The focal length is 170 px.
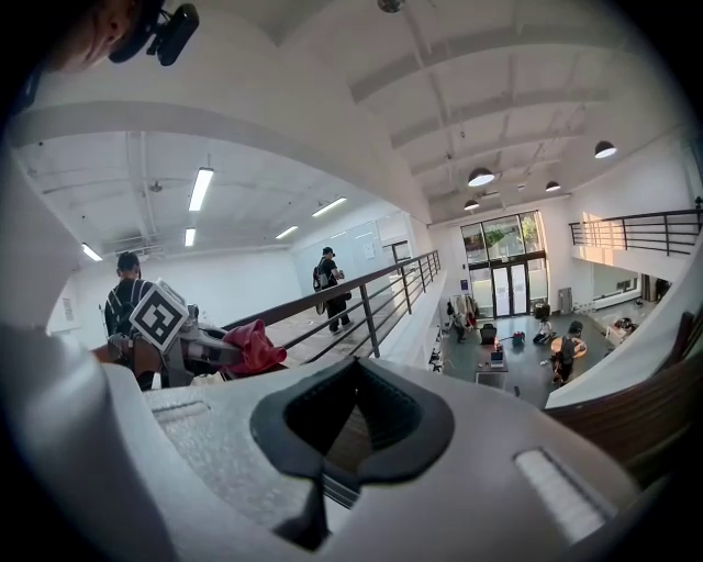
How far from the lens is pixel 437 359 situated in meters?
3.852

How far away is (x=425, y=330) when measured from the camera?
8.264ft

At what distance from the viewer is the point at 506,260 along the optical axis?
17.686 ft

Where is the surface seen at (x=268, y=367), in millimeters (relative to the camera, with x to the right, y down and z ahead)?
(-147, 151, 236)

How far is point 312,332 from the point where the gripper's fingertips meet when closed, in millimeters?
1013

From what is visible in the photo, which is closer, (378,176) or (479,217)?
(378,176)

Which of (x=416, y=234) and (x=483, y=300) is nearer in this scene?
(x=416, y=234)

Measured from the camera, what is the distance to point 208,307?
13.929 ft

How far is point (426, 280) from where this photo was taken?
460.5 cm

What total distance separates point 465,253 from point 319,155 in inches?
268.08

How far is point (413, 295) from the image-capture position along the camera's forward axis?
3603 mm

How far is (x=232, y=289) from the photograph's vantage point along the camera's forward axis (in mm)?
4942

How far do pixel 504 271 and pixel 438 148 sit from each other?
18.022ft

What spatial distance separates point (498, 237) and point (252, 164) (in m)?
8.320

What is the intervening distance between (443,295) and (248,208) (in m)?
7.966

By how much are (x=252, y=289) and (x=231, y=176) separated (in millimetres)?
4016

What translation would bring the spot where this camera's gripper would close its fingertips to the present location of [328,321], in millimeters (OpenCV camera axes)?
(-198, 269, 1058)

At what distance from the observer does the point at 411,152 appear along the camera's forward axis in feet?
11.143

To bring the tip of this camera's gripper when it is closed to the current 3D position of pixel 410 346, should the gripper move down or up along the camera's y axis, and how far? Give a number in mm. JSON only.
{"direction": "down", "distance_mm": 728}

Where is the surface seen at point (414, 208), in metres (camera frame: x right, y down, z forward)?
(1.537, -1.842, 4.138)

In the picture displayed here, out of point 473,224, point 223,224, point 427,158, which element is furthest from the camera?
point 473,224

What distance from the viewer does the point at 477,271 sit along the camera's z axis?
607.1cm

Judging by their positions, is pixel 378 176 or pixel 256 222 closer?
pixel 378 176

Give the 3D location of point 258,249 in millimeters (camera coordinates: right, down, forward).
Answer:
(-3800, -1034, 5797)

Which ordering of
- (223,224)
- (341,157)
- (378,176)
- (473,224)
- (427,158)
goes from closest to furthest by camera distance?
(341,157) → (378,176) → (427,158) → (223,224) → (473,224)

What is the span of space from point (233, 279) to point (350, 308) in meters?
5.577

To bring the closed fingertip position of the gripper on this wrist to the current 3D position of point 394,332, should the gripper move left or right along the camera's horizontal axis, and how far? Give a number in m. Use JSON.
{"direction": "right", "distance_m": 0.506}
